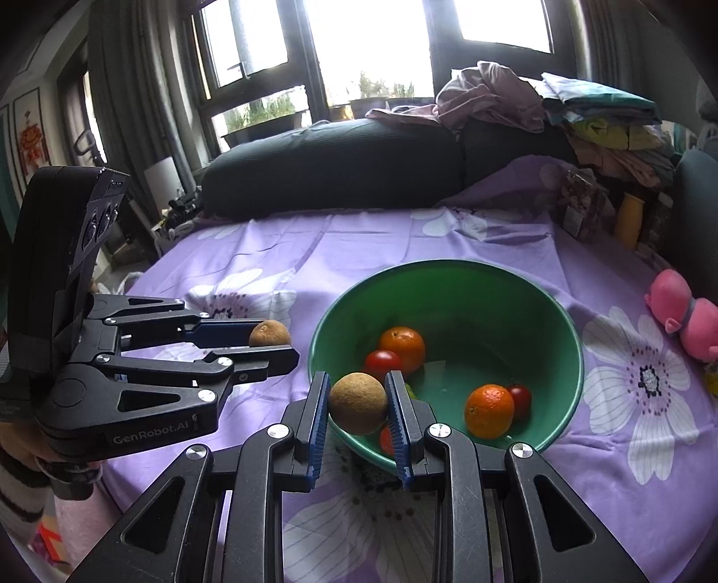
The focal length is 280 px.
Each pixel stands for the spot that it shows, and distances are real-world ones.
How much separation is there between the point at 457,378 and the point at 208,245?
61.6 centimetres

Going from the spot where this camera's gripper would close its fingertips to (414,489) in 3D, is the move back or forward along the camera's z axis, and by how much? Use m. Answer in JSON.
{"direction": "back", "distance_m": 0.064}

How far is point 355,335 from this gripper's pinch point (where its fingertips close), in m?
0.130

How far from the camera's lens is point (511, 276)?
8.98 inches

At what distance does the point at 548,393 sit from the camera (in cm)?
17.4

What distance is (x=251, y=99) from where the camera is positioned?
1045mm

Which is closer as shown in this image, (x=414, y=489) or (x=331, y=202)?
(x=414, y=489)

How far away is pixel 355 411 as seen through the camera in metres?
0.101

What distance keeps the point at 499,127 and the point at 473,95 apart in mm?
93

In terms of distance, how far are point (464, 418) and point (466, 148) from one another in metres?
0.562

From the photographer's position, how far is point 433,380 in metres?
0.247

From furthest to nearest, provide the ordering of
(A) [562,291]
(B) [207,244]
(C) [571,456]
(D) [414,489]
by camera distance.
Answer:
1. (B) [207,244]
2. (A) [562,291]
3. (C) [571,456]
4. (D) [414,489]

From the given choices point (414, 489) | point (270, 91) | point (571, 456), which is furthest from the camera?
point (270, 91)

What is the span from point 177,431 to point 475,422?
0.190 meters

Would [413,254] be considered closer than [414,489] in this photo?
No

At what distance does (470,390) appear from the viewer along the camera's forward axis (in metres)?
0.230

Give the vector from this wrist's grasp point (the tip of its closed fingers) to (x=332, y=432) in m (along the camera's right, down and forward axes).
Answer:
(-0.020, 0.058, 0.066)

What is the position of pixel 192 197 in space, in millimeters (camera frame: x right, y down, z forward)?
(-573, -387, 786)

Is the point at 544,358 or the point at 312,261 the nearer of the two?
the point at 544,358

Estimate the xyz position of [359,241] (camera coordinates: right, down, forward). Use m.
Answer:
(0.004, -0.117, 0.475)

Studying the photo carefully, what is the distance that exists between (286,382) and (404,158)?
1.736 feet

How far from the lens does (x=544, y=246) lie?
35.5cm

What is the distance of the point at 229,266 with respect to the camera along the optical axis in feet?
1.493

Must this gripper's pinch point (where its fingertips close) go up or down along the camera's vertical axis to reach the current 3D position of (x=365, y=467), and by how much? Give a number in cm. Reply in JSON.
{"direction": "down", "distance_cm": 8.4}

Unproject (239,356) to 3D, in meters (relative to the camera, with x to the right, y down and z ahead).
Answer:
(-0.061, 0.025, 0.134)

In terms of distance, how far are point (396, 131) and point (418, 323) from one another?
19.62 inches
